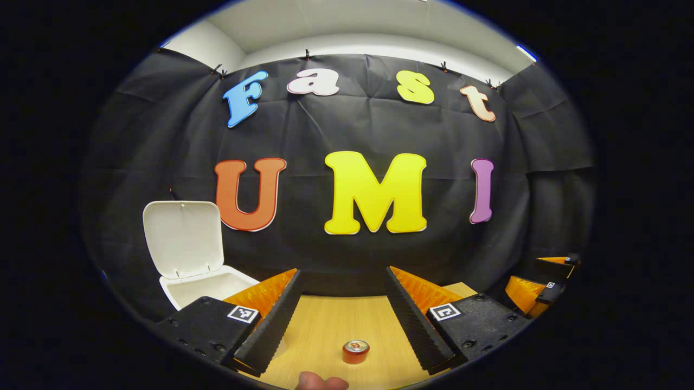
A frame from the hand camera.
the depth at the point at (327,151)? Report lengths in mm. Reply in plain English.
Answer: 567 mm, roughly.
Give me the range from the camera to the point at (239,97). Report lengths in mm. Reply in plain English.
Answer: It's 591 mm away.
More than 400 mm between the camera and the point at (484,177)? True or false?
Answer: True.
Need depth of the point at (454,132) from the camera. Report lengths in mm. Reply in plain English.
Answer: Looks like 545 mm.
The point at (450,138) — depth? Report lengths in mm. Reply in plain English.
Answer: The point at (450,138) sits about 551 mm away.
